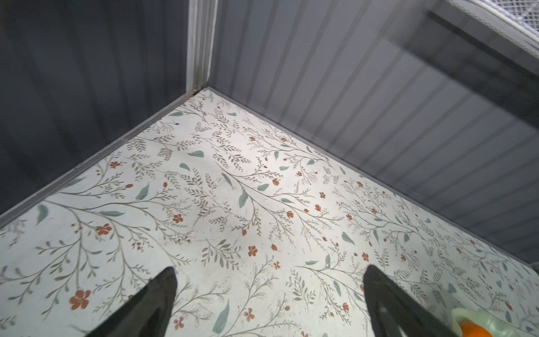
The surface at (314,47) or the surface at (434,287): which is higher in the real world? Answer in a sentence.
The surface at (314,47) is higher.

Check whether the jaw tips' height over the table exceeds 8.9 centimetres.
yes

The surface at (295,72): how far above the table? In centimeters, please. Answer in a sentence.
It's 13.0 centimetres up.

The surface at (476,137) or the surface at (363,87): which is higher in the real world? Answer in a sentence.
It's the surface at (476,137).

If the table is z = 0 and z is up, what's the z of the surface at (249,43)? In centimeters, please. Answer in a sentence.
It's 13.6 centimetres up.

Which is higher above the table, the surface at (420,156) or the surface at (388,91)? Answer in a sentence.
It's the surface at (388,91).

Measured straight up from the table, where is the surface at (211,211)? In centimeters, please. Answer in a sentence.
Its height is 0.0 centimetres.

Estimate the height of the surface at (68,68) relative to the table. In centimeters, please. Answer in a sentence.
It's 10.5 centimetres up.

